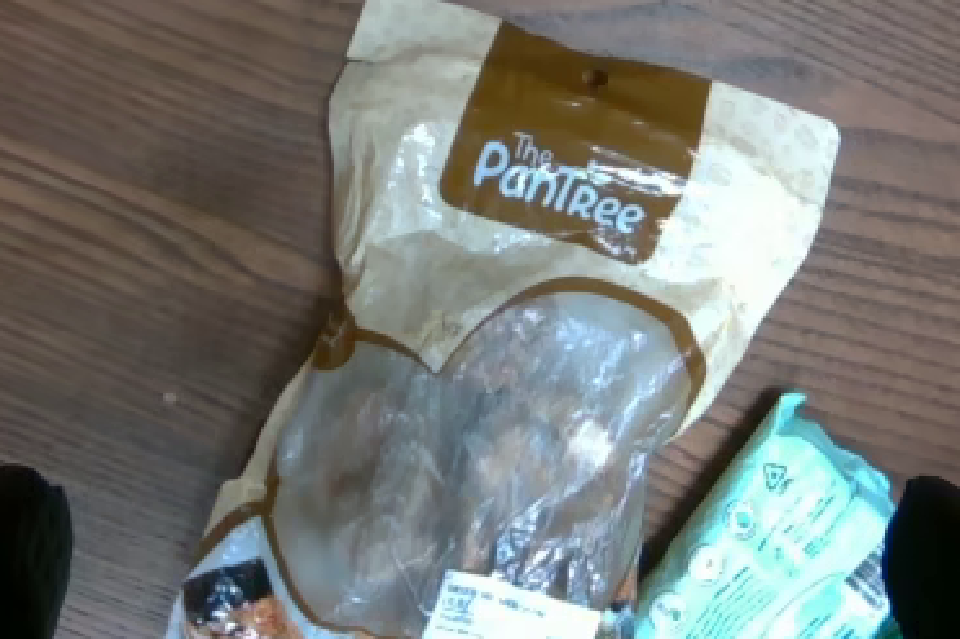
To move the view from the teal packet at <764, 604> over to the white label at <505, 632>, should the camera pan right or left?
Left.
Scanning the photo from right to left, which object comes up first: the white label at <505, 632> or the teal packet at <764, 604>?
The teal packet.
If the image is covered over from the bottom upward, is the teal packet at <764, 604> hidden before the tan snack pouch at <580, 192>?
Yes.
In a coordinate system for this image where y increases upward, would the teal packet at <764, 604> get a higher y value than the tan snack pouch at <580, 192>?
No.
